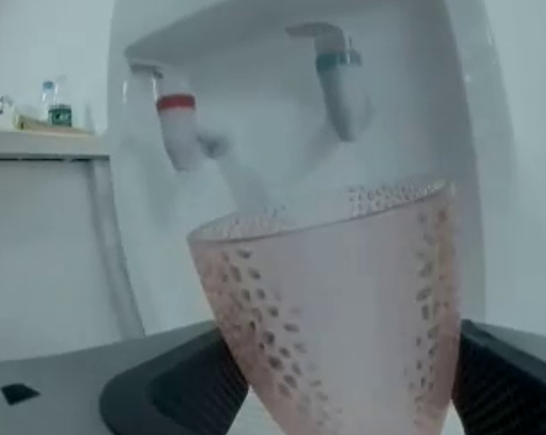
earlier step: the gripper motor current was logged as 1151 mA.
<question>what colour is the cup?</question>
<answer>the cup is a see-through pale pink.</answer>
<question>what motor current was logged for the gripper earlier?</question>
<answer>the gripper motor current was logged as 1151 mA.</answer>
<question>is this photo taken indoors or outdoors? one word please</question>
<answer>indoors</answer>
<question>I'd like to know how much farther point (248, 65) is than the spot @ (339, 81) from where the camera is. Reply in plain English.</question>
<answer>The additional distance from the camera to point (248, 65), beyond the spot @ (339, 81), is 6.8 centimeters.</answer>
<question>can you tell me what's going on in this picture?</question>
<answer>a gripper is holding a textured, see-through cup in front of a white water dispenser with two taps, and there's a shelf with a bottle off to the left.</answer>
